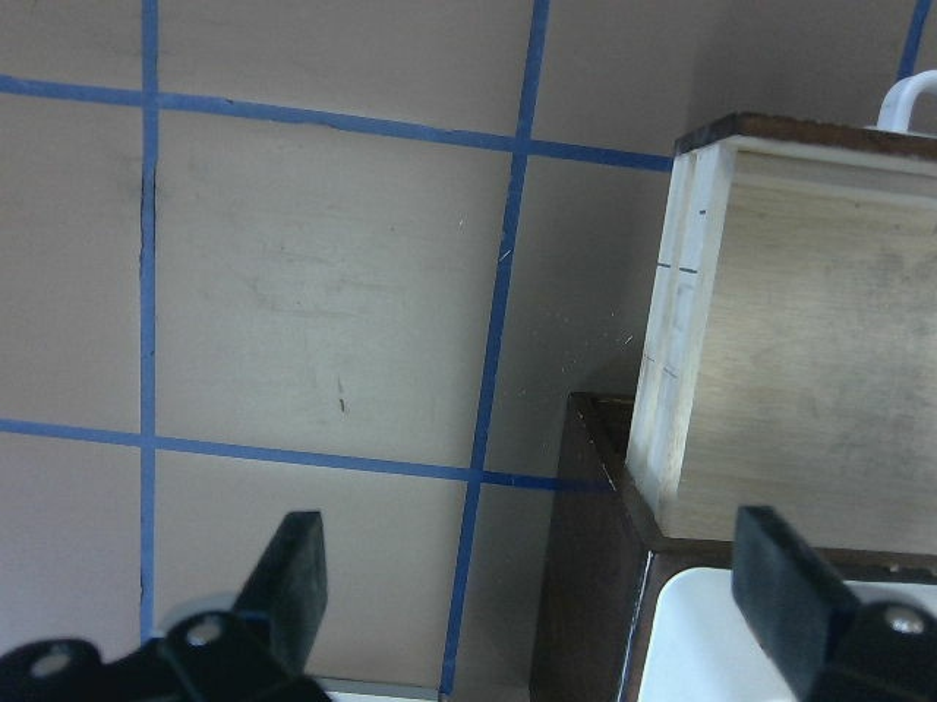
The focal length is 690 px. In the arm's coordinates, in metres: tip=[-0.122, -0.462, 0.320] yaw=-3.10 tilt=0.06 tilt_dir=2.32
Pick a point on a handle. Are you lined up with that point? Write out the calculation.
Handle: pixel (899, 101)
Where the gripper would land: (488, 289)
Offset right in the picture ≈ 0.179 m
Offset up in the picture ≈ 0.106 m
Picture right, in the arm's axes = (cos(yaw), sin(yaw)) = (cos(-3.10), sin(-3.10)) = (-0.999, -0.042)
Picture up, in the arm's axes = (-sin(yaw), cos(yaw)) = (0.042, -0.999)
Move = offset right × picture right + offset up × picture up = 0.179 × (-0.999, -0.042) + 0.106 × (0.042, -0.999) = (-0.174, -0.113) m
Target = tip + move = (-0.122, -0.462) + (-0.174, -0.113) = (-0.296, -0.575) m
Length of the move = √((-0.174)² + (-0.113)²) = 0.207 m
Lined up (within 0.02 m)? 0.207 ≥ 0.02, so no
